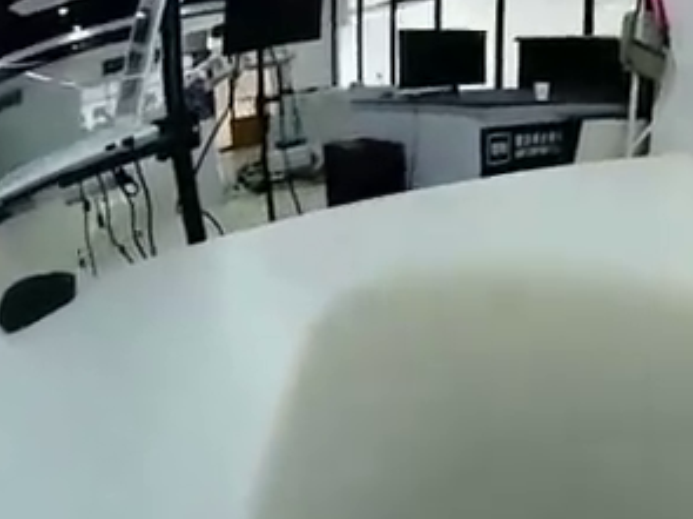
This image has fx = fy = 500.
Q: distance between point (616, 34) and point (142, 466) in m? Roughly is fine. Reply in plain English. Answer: About 3.6 m apart.
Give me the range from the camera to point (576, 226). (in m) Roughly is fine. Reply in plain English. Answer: It's roughly 0.4 m from the lens.
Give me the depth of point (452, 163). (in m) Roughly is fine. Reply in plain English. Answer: That's 2.1 m.
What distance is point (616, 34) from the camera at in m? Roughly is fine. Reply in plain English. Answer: Close to 2.8 m.
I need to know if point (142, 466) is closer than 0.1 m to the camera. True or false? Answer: false
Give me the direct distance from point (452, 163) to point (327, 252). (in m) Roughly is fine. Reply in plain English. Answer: 1.8 m or so.
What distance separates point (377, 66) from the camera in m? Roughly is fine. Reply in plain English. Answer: 5.5 m, roughly.
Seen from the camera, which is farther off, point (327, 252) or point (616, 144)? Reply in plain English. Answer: I'd go with point (616, 144).
